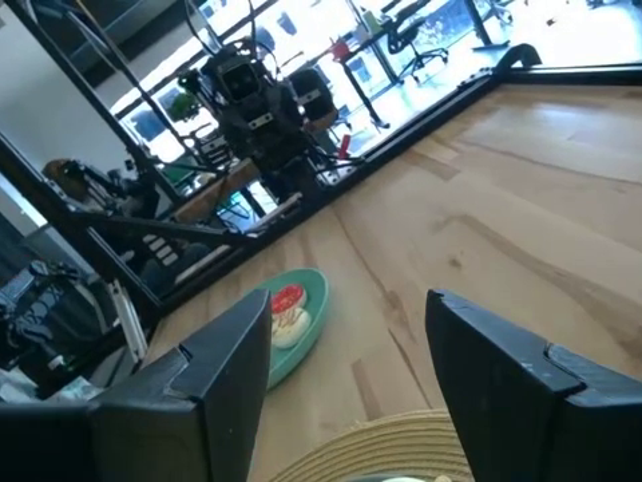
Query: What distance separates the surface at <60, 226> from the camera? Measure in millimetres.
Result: around 703 millimetres
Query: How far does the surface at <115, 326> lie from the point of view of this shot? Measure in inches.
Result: around 31.7 inches
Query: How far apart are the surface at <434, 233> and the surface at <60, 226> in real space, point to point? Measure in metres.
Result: around 0.595 metres
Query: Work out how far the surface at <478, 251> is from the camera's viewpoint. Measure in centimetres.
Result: around 40.1 centimetres
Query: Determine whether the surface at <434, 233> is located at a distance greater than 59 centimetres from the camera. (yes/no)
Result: no
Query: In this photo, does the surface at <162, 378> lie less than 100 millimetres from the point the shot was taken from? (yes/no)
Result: yes
